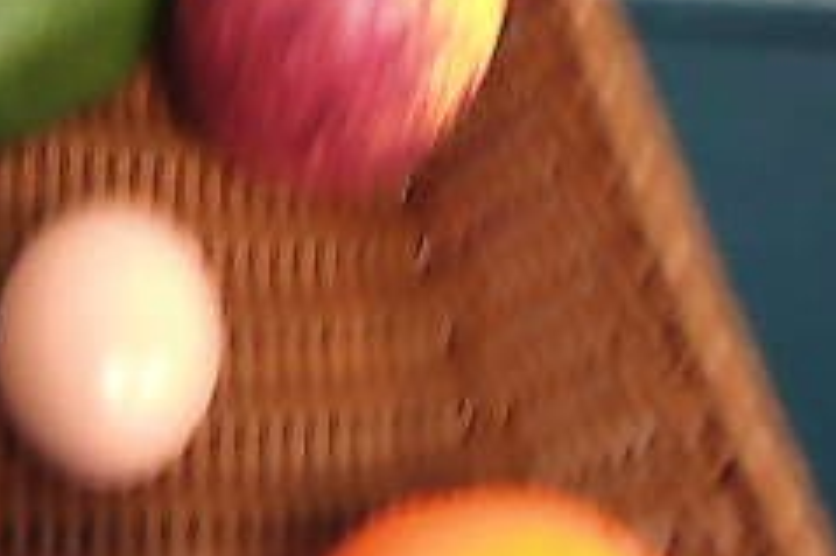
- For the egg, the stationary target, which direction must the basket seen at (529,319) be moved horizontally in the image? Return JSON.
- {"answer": "left"}
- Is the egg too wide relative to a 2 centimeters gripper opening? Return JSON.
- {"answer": true}
